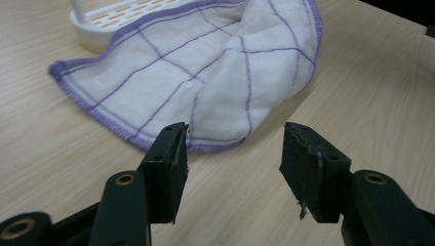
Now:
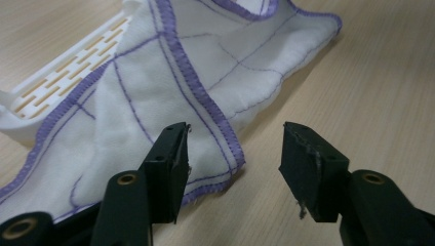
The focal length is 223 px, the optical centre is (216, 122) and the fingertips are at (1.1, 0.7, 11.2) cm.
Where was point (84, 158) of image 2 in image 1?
[137, 62]
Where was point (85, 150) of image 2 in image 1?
[138, 58]
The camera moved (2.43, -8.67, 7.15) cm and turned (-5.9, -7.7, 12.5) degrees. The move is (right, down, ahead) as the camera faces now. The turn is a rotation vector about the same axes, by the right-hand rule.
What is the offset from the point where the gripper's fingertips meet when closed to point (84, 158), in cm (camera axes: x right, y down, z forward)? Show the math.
Match in image 1: (137, 62)
Lens distortion: small
Corrected for the turn = (137, 62) rotated by (5.9, 7.7, -12.5) degrees = (154, 55)
Disparity in y = 55 - 158 = -103 px
Pixels from centre = 55 - 122 = -67 px
Depth = (focal length × move down - pixels from centre × move ahead) / disparity = (223 × (-8.67) - (-67) × 7.15) / (-103) = (-1933.41 - (-479.05)) / (-103) = -1454.36 / (-103) = 14.1 cm
Right of the camera = (x - centre x) × depth / focal length = (84 - 216) × 14.1 / 223 = -8.3 cm
Down from the camera = (y - centre y) × depth / focal length = (158 - 122) × 14.1 / 223 = 2.3 cm
From the fingertips = (right, down, depth) - fingertips = (-8.3, 2.3, 14.1) - (1.1, 0.7, 11.2) = (-9.4, 1.6, 2.9) cm
Between the fingers? no
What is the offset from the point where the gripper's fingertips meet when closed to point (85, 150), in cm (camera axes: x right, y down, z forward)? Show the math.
Match in image 1: (138, 58)
Lens distortion: small
Corrected for the turn = (138, 58) rotated by (5.9, 7.7, -12.5) degrees = (154, 51)
Disparity in y = 51 - 150 = -99 px
Pixels from centre = 51 - 122 = -71 px
Depth = (focal length × move down - pixels from centre × move ahead) / disparity = (223 × (-8.67) - (-71) × 7.15) / (-99) = (-1933.41 - (-507.65)) / (-99) = -1425.76 / (-99) = 14.4 cm
Right of the camera = (x - centre x) × depth / focal length = (85 - 216) × 14.4 / 223 = -8.5 cm
Down from the camera = (y - centre y) × depth / focal length = (150 - 122) × 14.4 / 223 = 1.8 cm
From the fingertips = (right, down, depth) - fingertips = (-8.5, 1.8, 14.4) - (1.1, 0.7, 11.2) = (-9.6, 1.1, 3.2) cm
Between the fingers? no
